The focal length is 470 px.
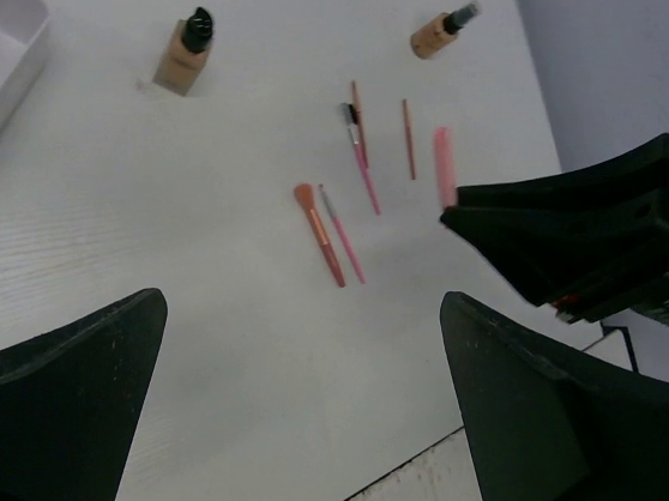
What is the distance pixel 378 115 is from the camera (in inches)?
22.13

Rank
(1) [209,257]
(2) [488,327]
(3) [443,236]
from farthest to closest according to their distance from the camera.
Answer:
(3) [443,236], (1) [209,257], (2) [488,327]

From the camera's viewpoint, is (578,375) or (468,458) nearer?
(578,375)

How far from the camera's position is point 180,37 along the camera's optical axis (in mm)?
366

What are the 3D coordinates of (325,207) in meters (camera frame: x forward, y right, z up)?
(0.506, -0.010, 0.046)

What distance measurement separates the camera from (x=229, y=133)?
456 mm

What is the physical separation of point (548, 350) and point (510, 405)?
0.014 meters

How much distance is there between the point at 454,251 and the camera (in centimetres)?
60.3

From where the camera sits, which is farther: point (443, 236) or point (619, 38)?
point (619, 38)

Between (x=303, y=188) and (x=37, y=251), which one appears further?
(x=303, y=188)

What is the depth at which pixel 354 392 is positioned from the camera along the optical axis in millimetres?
498

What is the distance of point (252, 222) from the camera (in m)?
0.458

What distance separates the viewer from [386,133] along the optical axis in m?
0.566

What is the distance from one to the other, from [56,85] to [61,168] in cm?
7.1

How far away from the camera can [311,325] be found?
47.9 cm

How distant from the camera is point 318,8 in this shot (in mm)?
533

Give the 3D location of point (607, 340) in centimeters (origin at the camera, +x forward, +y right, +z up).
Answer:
(76.0, 43.7, -14.5)

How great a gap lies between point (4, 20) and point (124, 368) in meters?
0.367

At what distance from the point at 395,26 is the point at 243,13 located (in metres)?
0.210

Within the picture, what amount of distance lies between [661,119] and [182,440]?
2.472 feet

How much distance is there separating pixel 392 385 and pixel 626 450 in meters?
0.480

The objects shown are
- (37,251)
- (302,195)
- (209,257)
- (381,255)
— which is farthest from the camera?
(381,255)

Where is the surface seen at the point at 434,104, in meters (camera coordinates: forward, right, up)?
(0.617, 0.131, 0.191)
